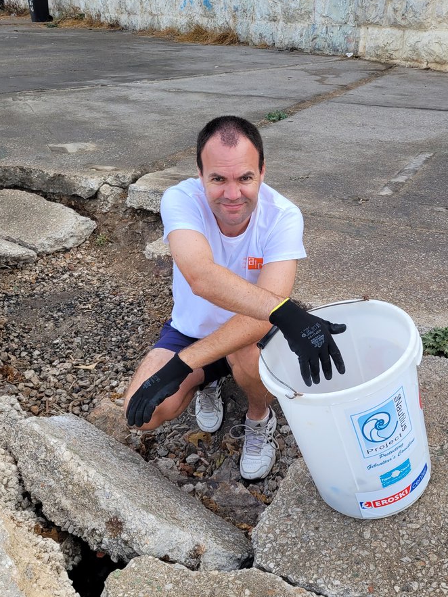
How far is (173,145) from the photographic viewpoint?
413cm

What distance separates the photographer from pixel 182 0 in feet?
35.5

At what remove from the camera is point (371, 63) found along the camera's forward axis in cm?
748

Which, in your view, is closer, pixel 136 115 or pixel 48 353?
pixel 48 353

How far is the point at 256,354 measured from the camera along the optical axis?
204 centimetres

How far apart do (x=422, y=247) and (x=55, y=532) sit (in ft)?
6.64

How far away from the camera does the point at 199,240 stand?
6.56 feet

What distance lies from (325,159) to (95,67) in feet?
15.7

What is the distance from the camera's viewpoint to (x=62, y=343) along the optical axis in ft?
9.09

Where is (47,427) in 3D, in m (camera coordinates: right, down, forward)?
(-0.53, 0.39, 1.78)

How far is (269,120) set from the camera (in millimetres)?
4799

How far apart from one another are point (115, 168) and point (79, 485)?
2.49 metres

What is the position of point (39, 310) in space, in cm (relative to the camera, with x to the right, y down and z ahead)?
(-92, 6, 299)

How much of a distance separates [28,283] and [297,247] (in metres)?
1.70

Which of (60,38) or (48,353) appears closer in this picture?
(48,353)

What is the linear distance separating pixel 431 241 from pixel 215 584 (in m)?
2.00

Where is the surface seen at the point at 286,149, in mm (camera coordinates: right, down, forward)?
(435, -1031, 4116)

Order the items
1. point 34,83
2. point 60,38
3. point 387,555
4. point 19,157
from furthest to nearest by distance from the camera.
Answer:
point 60,38, point 34,83, point 19,157, point 387,555

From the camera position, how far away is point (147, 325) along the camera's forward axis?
2831 mm

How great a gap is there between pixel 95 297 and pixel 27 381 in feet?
2.19

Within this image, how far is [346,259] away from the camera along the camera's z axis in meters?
2.70

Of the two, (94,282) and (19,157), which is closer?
(94,282)

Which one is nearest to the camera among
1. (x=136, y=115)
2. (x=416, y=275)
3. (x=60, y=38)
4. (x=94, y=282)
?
(x=416, y=275)
